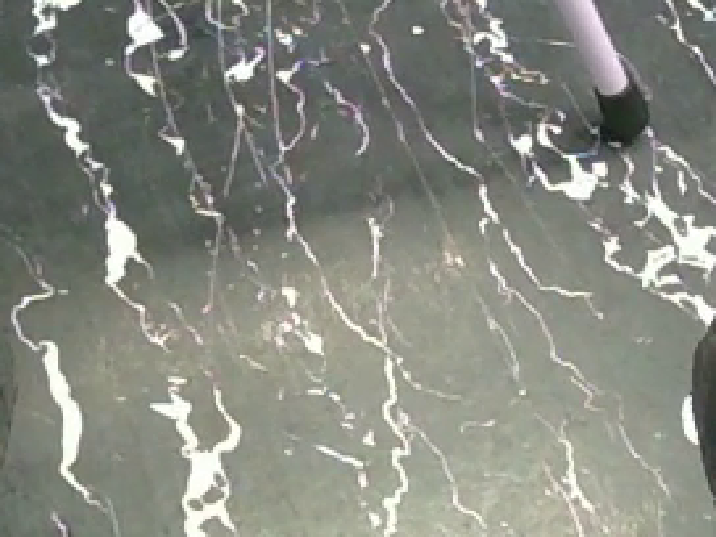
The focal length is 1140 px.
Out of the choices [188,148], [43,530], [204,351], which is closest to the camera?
[43,530]

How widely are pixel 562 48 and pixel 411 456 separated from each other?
208 millimetres

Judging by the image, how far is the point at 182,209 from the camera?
0.45m

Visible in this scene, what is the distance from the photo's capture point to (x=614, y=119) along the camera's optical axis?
0.48 m

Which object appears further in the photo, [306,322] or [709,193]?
[709,193]

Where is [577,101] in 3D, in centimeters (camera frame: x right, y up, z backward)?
(9.8, 7.4, -50.0)

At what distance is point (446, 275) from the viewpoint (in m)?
0.45

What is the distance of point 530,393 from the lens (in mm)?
432

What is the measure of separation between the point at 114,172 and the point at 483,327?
0.16 m

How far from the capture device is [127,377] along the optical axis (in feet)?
1.37

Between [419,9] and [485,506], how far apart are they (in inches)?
9.05

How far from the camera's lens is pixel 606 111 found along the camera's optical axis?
479 mm

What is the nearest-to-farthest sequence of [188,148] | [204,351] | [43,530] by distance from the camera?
[43,530]
[204,351]
[188,148]

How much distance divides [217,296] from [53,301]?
61mm

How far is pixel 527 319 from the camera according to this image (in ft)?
1.46

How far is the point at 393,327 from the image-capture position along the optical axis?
43.9 cm

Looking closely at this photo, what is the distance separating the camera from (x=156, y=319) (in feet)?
1.41

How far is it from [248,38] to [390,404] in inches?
7.03

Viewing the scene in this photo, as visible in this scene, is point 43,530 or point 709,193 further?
point 709,193

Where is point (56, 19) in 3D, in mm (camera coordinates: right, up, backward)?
(-132, 109, -492)

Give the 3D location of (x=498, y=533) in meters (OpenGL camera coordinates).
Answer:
(0.050, -0.092, -0.405)

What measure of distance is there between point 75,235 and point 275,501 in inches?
5.12
